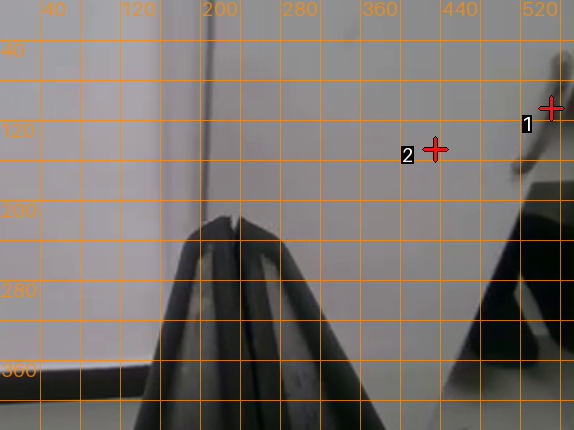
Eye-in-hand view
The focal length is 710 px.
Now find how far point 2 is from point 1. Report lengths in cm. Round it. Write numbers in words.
seven centimetres
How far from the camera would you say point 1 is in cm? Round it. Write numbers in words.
forty-four centimetres
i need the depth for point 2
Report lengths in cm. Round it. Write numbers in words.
forty-four centimetres
